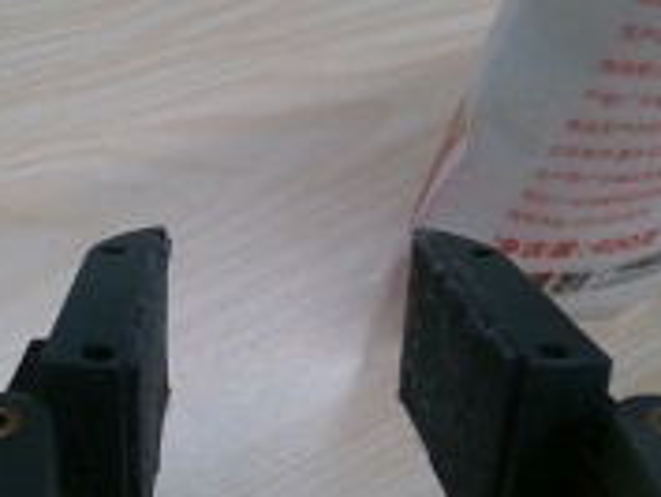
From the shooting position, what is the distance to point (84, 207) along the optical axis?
0.644 ft

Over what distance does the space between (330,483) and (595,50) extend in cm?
9.3

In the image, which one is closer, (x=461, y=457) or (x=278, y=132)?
(x=461, y=457)

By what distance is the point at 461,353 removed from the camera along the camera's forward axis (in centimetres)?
9.5

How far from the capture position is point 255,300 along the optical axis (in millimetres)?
189

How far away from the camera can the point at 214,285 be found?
189 mm

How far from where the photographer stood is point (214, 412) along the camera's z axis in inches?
6.59

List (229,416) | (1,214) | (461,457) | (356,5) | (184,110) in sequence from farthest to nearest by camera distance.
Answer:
(356,5) > (184,110) > (1,214) > (229,416) > (461,457)

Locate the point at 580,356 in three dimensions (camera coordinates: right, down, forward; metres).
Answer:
(0.024, 0.011, 0.082)

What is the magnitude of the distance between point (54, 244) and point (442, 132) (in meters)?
0.12

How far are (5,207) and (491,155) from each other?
115mm

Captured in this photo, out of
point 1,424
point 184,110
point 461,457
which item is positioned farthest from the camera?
point 184,110

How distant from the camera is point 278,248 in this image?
201mm

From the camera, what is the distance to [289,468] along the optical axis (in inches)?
6.40

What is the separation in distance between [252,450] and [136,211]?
7.0cm

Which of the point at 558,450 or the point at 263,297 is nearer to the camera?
the point at 558,450

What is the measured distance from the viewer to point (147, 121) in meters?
0.22

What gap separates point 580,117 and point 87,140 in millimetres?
127

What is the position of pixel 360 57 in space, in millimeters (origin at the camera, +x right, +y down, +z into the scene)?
(8, -59, 259)

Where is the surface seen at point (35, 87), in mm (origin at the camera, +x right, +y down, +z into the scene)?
(-82, -45, 221)

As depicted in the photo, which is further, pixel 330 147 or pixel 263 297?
pixel 330 147

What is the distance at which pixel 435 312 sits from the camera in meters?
0.10

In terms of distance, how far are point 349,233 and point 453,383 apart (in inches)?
4.49
